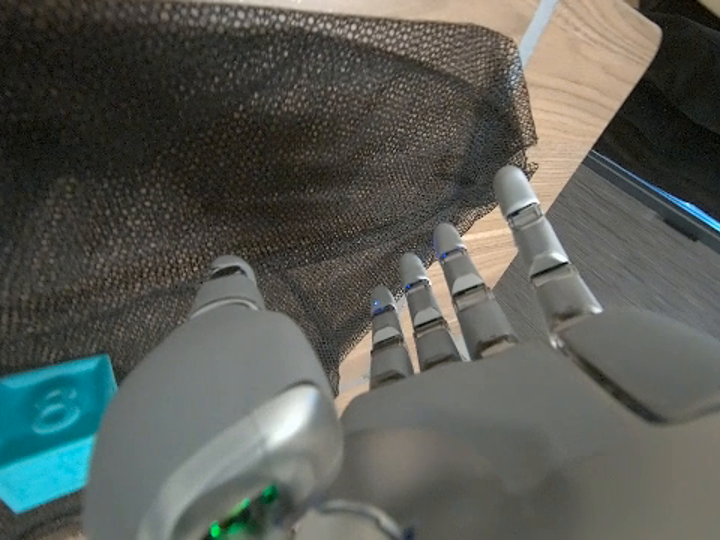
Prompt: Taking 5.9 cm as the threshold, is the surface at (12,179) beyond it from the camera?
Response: Yes.

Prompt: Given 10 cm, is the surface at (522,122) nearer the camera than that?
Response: No.

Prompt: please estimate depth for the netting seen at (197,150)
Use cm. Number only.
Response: 17.4

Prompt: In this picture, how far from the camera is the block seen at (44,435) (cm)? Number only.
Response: 18.9

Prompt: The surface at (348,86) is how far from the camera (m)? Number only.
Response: 0.195

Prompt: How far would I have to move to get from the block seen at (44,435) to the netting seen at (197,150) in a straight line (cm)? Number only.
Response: 16.9

